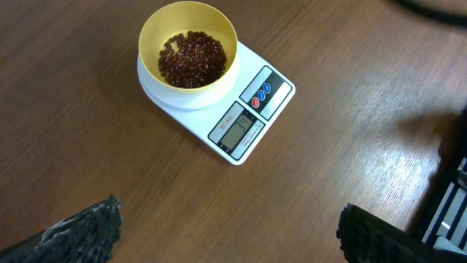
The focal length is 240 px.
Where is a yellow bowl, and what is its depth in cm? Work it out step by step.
Pixel: (182, 17)
Endpoints: (139, 47), (237, 47)
Size in the image = 237 - 139 = 98 px
Real size ≈ 12.0 cm
Distance = focal length · real size / size in the image = 240 · 12.0 / 98 = 29.4 cm
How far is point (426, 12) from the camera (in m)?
0.432
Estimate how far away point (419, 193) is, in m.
0.357
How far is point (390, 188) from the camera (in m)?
0.355
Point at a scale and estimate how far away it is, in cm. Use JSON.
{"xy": [229, 116], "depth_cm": 33.7}
